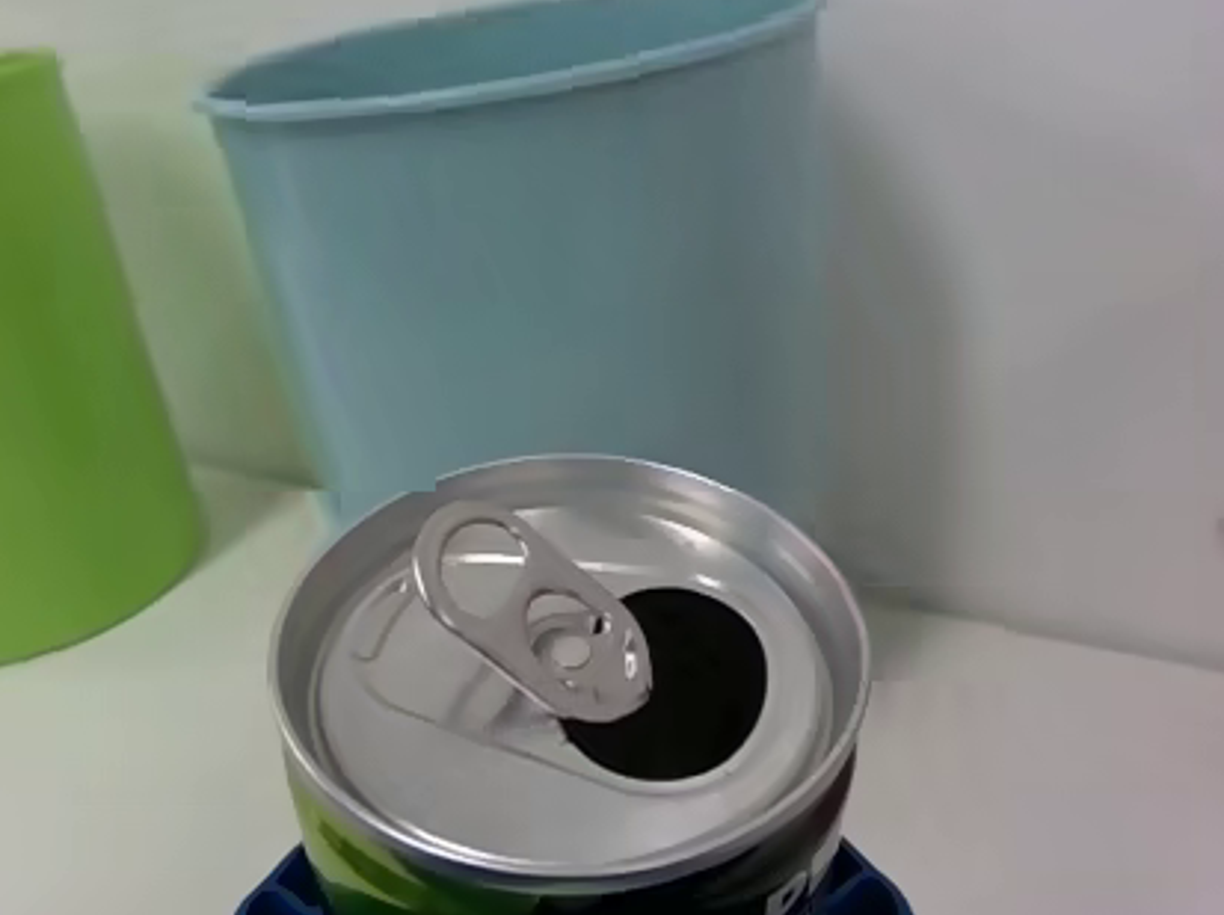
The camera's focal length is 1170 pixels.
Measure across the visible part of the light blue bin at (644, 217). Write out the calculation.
Physical size ≈ 13.9 cm
Edges: (259, 254), (816, 254)
Apparent size = 816 − 259 = 557 px
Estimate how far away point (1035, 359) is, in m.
0.362
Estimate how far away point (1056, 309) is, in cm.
35.1
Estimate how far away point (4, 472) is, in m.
0.450
